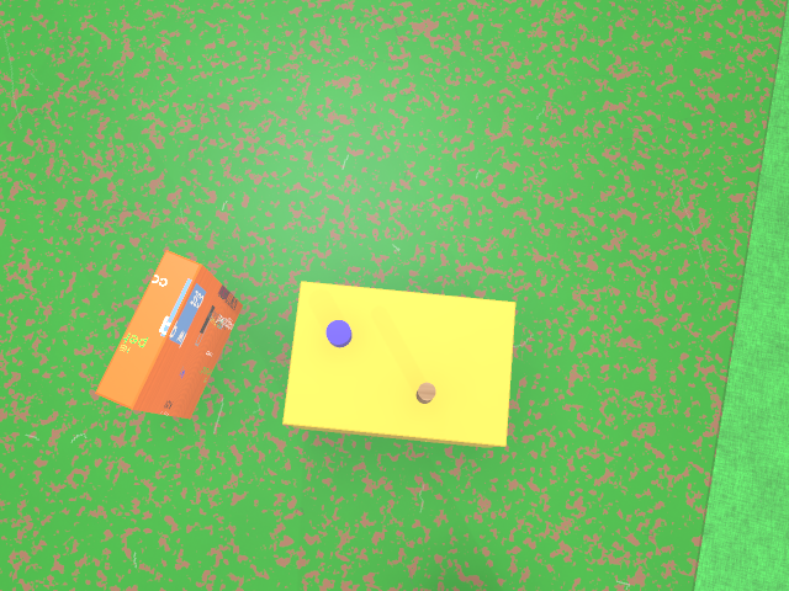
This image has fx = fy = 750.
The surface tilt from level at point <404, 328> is 0 degrees.
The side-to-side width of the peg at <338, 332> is 1 centimetre.
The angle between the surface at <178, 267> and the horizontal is 0 degrees.
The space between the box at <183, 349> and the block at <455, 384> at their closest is 4 centimetres.
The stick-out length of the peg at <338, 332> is 1 centimetre.
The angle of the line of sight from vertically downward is 12 degrees.
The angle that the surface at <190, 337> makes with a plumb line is 0 degrees.
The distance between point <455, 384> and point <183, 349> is 12 centimetres.
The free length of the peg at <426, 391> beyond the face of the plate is 2 centimetres.
